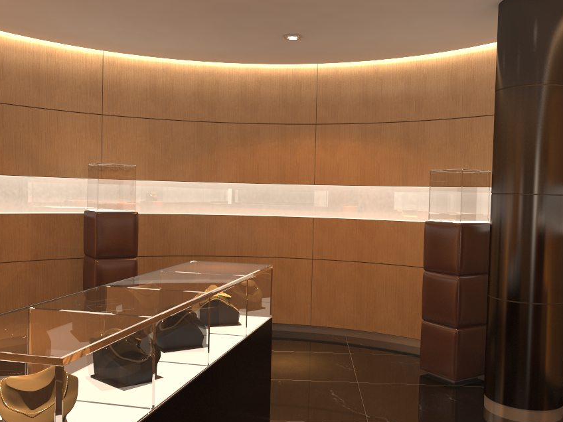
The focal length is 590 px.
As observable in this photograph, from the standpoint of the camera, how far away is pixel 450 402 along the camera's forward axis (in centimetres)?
494

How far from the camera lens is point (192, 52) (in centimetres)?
673

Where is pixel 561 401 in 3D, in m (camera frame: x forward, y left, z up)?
(4.58, -2.20, -1.49)

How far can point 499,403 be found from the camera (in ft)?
15.2

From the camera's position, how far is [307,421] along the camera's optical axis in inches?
175

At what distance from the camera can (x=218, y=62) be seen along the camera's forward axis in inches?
287

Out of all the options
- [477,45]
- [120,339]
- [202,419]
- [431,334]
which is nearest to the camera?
[120,339]

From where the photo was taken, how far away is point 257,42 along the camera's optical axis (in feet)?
20.3

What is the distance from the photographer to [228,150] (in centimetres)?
734

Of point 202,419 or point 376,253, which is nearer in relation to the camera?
point 202,419

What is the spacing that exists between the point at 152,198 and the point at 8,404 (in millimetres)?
5492

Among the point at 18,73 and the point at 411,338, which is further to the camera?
the point at 411,338

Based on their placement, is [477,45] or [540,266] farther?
[477,45]

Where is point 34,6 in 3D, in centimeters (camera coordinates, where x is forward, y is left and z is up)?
(519, 216, 179)

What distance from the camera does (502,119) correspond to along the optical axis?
4644 millimetres

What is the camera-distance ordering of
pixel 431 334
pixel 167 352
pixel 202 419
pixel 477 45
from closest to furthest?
pixel 167 352 < pixel 202 419 < pixel 431 334 < pixel 477 45

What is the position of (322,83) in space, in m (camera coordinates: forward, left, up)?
(7.20, -0.51, 1.55)

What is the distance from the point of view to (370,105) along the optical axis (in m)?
7.00

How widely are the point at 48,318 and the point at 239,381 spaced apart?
1.46 meters

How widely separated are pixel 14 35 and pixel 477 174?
4937 millimetres

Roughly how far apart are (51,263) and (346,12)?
164 inches

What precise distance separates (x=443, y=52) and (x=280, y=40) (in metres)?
1.79

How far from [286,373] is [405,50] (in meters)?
3.61
